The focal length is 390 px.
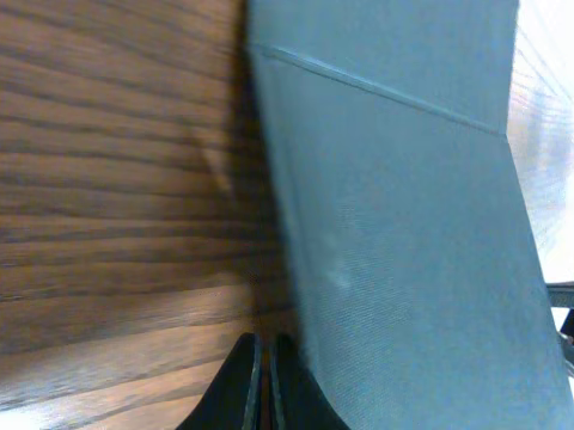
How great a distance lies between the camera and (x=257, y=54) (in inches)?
4.23

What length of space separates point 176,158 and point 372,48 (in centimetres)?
8.5

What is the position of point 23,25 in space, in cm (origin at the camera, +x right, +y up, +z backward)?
(-4.9, 3.5, -6.8)

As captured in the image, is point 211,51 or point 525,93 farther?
point 525,93

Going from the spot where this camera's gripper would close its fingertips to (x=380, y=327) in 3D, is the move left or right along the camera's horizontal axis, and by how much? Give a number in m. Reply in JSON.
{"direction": "right", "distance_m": 0.038}

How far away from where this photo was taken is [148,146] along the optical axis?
90 mm

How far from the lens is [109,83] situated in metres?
0.081

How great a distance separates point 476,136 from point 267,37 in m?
0.147

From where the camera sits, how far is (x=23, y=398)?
0.080 m

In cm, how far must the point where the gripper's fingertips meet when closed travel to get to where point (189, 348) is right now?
2.7

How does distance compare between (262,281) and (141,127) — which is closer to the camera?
(141,127)

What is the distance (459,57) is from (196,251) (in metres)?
0.165

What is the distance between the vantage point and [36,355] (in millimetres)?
80

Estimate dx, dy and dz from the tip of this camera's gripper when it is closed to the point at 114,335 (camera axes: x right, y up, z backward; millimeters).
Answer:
(-36, 4, 2)

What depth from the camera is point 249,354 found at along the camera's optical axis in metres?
0.078

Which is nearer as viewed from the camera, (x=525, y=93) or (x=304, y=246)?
(x=304, y=246)

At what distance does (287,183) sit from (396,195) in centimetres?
5.2

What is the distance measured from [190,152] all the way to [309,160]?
0.038m

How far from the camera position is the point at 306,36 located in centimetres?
11.7

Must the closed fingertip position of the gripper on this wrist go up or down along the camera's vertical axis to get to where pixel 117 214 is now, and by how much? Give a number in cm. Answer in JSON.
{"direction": "up", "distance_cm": 3.4}

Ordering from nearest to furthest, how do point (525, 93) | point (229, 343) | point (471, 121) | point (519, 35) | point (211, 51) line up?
point (211, 51) < point (229, 343) < point (471, 121) < point (519, 35) < point (525, 93)

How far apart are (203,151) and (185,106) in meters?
0.012

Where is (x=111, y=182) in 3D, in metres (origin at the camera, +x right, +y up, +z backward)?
(-0.040, 0.007, -0.086)

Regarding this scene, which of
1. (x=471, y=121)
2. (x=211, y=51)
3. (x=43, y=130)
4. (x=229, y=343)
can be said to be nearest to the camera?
(x=43, y=130)

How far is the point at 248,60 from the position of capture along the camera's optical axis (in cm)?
10.7

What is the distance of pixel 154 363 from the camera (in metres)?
0.104

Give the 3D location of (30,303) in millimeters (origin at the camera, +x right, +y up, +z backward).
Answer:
(-54, -19, -78)
